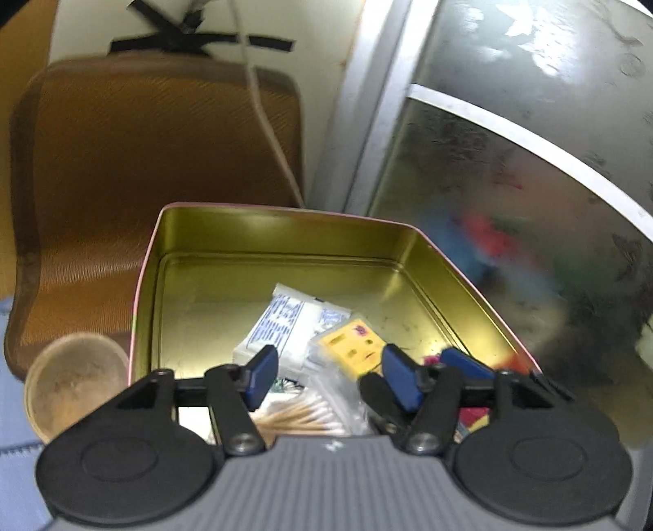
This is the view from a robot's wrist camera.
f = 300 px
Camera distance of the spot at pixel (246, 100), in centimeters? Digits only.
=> 28.3
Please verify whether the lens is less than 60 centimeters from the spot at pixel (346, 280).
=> Yes.
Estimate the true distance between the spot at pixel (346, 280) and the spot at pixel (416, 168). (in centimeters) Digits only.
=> 19.8
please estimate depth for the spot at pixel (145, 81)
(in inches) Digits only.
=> 8.3
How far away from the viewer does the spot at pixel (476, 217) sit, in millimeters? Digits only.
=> 357
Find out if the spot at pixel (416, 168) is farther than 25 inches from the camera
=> No.
